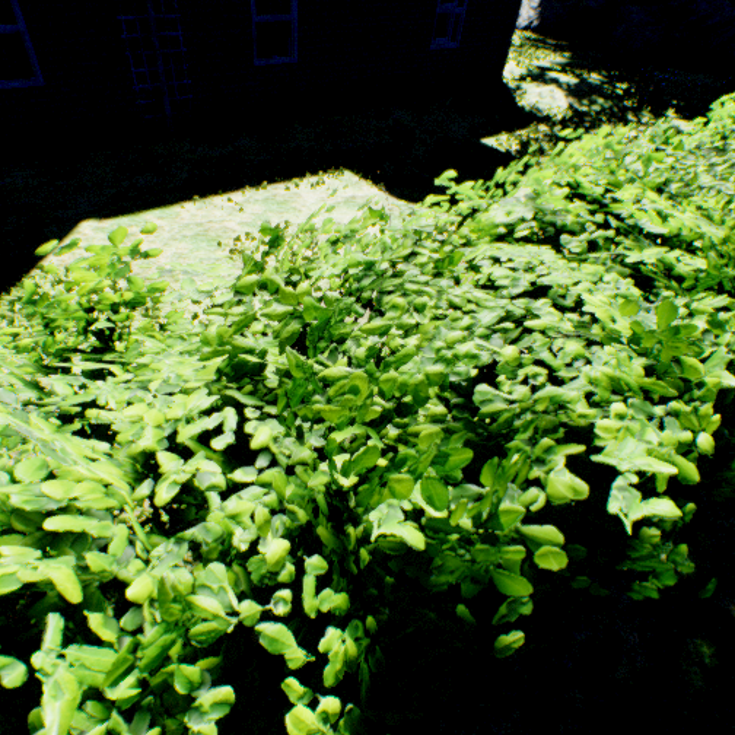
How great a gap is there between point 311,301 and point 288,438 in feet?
1.39

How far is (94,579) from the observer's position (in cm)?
118

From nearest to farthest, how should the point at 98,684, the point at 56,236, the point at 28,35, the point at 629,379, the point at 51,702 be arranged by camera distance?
the point at 51,702, the point at 98,684, the point at 629,379, the point at 56,236, the point at 28,35

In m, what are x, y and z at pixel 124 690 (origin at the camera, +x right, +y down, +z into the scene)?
(-0.48, 0.63, 0.91)

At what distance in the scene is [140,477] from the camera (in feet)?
4.67

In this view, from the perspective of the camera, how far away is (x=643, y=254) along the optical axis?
104 inches

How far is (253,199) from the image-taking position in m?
7.35

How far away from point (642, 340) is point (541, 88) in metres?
13.9

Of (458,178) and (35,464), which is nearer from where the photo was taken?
(35,464)

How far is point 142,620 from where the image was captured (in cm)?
103

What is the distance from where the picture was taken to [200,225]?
260 inches

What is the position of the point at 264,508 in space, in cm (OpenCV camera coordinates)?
(-26, 35, 117)

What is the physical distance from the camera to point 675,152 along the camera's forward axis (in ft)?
12.7

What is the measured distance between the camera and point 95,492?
3.79 ft

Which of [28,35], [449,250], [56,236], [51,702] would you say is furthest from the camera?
[28,35]

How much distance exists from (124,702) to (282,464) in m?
0.62

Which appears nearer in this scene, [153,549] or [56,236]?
[153,549]

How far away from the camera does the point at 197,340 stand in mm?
1853

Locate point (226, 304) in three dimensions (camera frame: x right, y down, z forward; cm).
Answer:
(-68, -31, 219)

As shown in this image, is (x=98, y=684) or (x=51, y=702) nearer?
(x=51, y=702)

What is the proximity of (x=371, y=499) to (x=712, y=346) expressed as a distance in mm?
1490

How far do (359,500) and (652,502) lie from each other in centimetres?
74

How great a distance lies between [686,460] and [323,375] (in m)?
1.24
